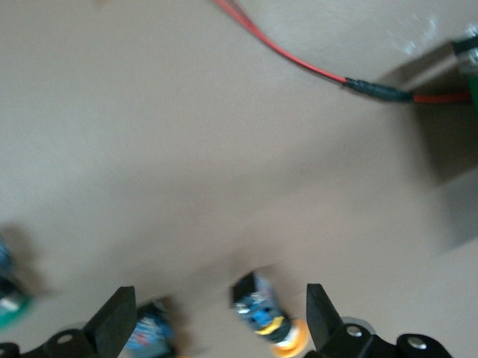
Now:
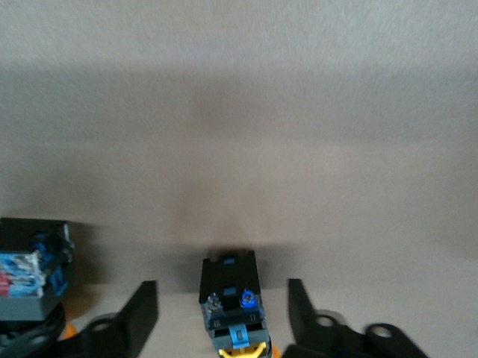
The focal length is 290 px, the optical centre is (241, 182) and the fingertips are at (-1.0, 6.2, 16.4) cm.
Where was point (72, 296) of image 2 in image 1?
[177, 336]
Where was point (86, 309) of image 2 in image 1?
[185, 341]
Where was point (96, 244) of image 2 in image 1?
[175, 304]
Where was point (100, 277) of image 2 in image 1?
[186, 322]
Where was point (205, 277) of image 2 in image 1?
[233, 294]
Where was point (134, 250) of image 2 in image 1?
[195, 299]
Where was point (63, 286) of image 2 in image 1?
[171, 332]
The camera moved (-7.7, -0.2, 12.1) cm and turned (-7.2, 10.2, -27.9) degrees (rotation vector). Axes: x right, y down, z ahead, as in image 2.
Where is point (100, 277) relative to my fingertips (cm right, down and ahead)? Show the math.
In image 1: (186, 322)
Lens distortion: small
Without the rotation = (186, 322) rotated by (7.2, -10.2, 27.9) degrees = (82, 234)
Shift in y = 234 − 277 = -43 px
Pixels from centre = 234 − 182 = 52 px
Depth = (focal length × move down − pixels from centre × move ahead) / shift = (290 × (-0.2) − 52 × 12.1) / (-43) = (-58 − 629.2) / (-43) = -687.2 / (-43) = 16.0 cm
Right of the camera = (x − centre x) × depth / focal length = (100 − 241) × 16.0 / 290 = -7.8 cm
Down from the camera = (y − centre y) × depth / focal length = (277 − 182) × 16.0 / 290 = 5.2 cm
Offset = (right, down, depth) − fingertips = (-7.8, 5.2, 16.0) − (-1.0, 6.2, 16.4) = (-6.8, -1.0, -0.4) cm
Between the fingers? no
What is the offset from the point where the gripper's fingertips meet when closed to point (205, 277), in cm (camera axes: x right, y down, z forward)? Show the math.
In image 1: (233, 294)
Lens distortion: small
Without the rotation = (233, 294) rotated by (7.2, -10.2, 27.9) degrees = (140, 229)
Shift in x = 140 − 205 = -65 px
Pixels from centre = 140 − 241 = -101 px
Depth = (focal length × move right − pixels from centre × move ahead) / shift = (290 × (-7.7) − (-101) × 12.1) / (-65) = (-2233 − (-1222.1)) / (-65) = -1010.9 / (-65) = 15.6 cm
Right of the camera = (x − centre x) × depth / focal length = (205 − 241) × 15.6 / 290 = -1.9 cm
Down from the camera = (y − centre y) × depth / focal length = (277 − 182) × 15.6 / 290 = 5.1 cm
Offset = (right, down, depth) − fingertips = (-1.9, 5.1, 15.6) − (-1.0, 6.2, 16.4) = (-0.9, -1.1, -0.8) cm
Between the fingers? maybe
